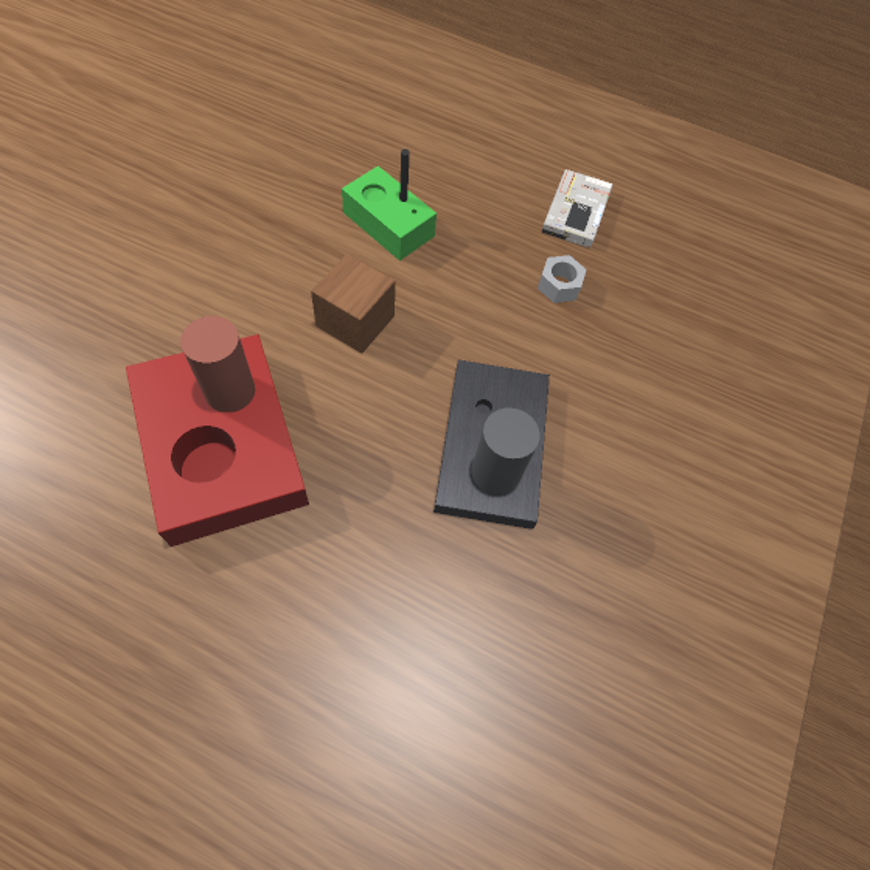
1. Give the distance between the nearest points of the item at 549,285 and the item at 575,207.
Roughly 3.0 centimeters
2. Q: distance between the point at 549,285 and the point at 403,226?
Roughly 12.3 centimeters
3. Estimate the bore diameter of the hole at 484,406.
Roughly 1.2 centimeters
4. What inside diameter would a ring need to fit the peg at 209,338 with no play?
Roughly 3.3 centimeters
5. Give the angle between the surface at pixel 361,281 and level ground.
Roughly 0°
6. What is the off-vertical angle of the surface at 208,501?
Roughly 90°
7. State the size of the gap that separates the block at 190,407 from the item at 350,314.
Roughly 4.5 centimeters
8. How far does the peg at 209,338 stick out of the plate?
Roughly 6.0 centimeters
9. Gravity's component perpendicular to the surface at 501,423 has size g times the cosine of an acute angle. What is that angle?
Roughly 0°
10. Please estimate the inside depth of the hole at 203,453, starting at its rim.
Roughly 2.5 centimeters
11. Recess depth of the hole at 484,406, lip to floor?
Roughly 0.8 centimeters
